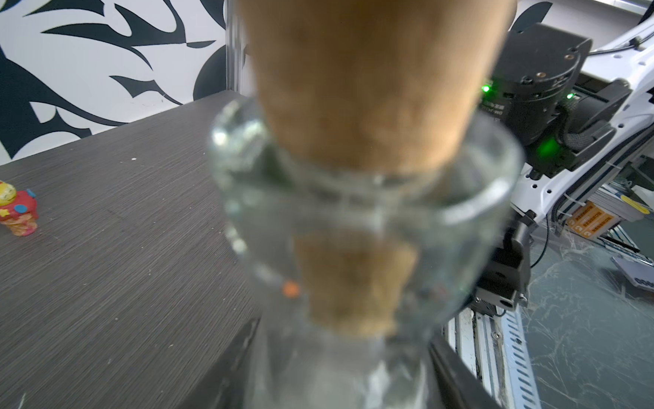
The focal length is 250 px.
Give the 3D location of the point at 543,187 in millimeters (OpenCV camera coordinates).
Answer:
(320, -24, 359)

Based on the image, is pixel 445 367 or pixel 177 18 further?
pixel 177 18

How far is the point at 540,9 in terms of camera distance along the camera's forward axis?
18.51 inches

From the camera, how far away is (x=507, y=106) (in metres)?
0.152

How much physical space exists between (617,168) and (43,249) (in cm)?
107.8

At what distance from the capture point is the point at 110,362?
26.9 centimetres

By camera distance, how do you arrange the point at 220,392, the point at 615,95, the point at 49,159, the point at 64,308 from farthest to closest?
the point at 49,159, the point at 64,308, the point at 615,95, the point at 220,392

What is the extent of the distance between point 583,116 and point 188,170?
56.2cm

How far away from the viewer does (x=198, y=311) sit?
1.054 ft

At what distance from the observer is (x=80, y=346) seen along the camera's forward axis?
0.893 ft

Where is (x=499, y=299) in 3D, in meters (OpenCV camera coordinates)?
(0.119, 0.061, 0.172)

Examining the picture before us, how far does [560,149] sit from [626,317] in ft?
1.876

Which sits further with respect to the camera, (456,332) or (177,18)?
(177,18)

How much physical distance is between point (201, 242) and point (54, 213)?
0.200m

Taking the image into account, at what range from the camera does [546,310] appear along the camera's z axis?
45.7 cm

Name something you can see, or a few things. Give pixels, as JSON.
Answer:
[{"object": "bottle", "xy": [356, 210]}]

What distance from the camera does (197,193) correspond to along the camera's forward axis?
1.500 feet

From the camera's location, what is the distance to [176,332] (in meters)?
0.301
